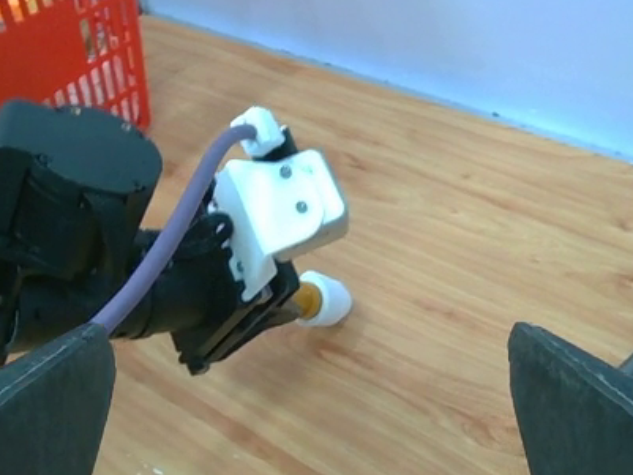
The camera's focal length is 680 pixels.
### which one is more distant pixel x=378, y=78 or pixel x=149, y=218
pixel x=378, y=78

### Tell me the distance between the camera and pixel x=351, y=185. In cm, please. Digits only.
66.9

### At what distance from the camera does pixel x=618, y=93 appear, in cm? Digits only.
65.8

### farther from camera: pixel x=420, y=258 or pixel x=430, y=117?
pixel x=430, y=117

### Can you tell how far pixel x=321, y=30 is from the camera, in cm? Digits only.
83.7

### how far away is pixel x=351, y=185 from pixel x=378, y=78
In cm, please. Digits only.
20.5

